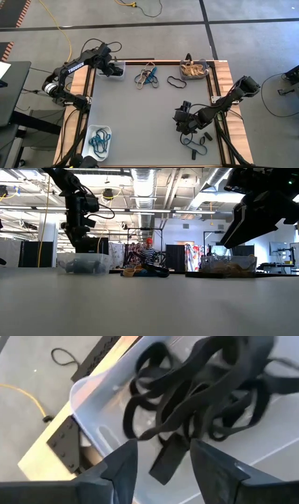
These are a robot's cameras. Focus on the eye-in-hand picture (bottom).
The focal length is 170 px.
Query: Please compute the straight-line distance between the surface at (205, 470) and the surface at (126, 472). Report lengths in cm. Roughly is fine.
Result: Straight line: 4 cm.
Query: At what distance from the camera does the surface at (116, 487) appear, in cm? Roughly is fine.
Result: Around 6 cm.
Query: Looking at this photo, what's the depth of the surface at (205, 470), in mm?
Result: 84 mm.
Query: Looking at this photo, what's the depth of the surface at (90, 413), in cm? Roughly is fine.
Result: It's about 23 cm away.
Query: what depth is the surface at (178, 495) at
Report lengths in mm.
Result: Close to 229 mm.
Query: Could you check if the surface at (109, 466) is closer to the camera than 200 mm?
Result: Yes.
